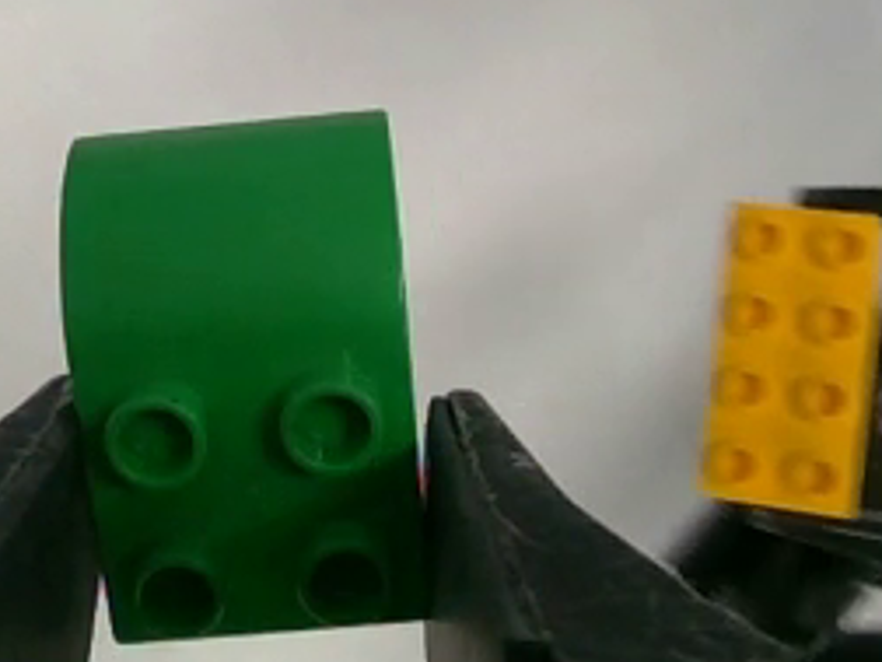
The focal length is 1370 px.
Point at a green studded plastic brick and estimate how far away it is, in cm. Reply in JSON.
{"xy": [236, 334], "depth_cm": 12.8}
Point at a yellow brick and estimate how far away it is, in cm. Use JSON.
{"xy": [803, 271], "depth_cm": 28.3}
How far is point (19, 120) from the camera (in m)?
0.38
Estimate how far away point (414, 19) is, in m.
0.47
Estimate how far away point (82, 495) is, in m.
0.13
